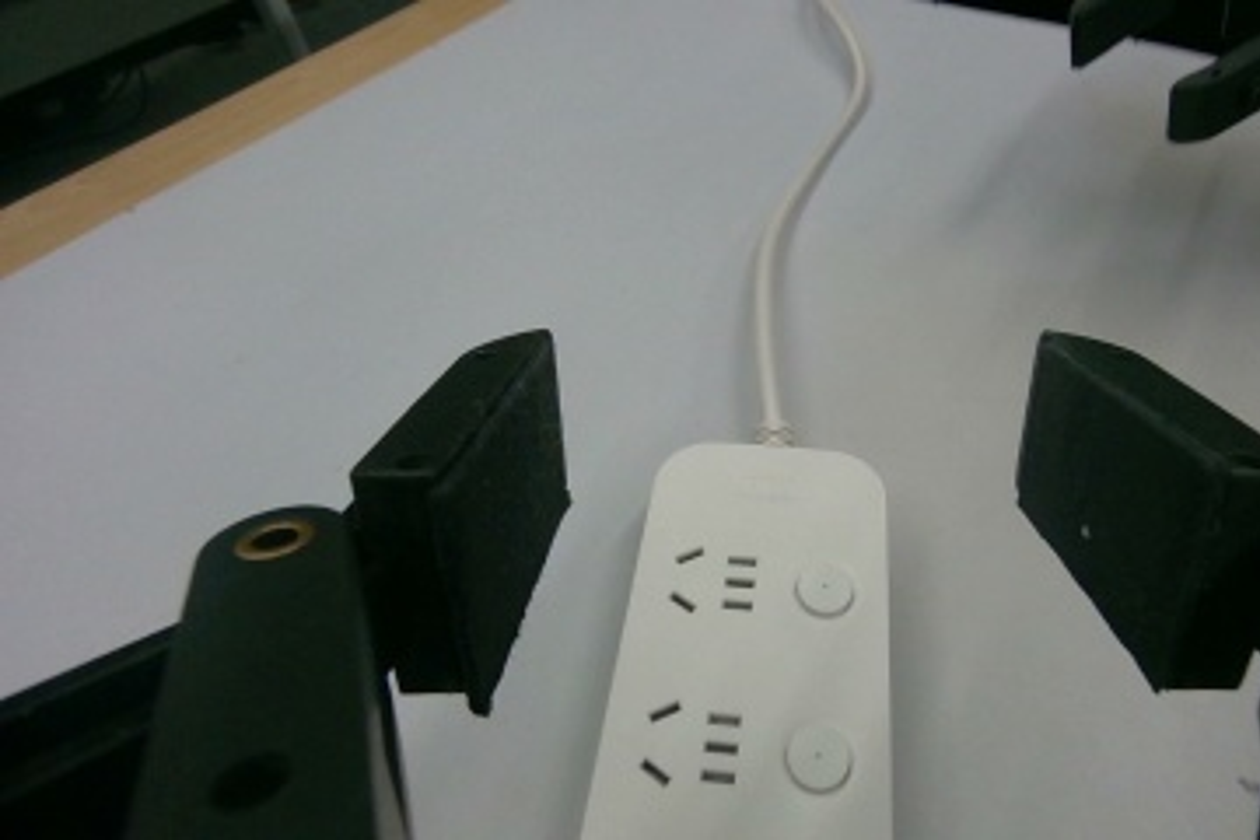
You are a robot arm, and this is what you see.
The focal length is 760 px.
Operator: How far into the scene is the round button at x=817, y=757, counting from the camera in centimeters?
Robot: Approx. 18 centimetres.
Operator: Depth reading at the power strip at x=743, y=754 in centimeters?
Robot: Approx. 18 centimetres.
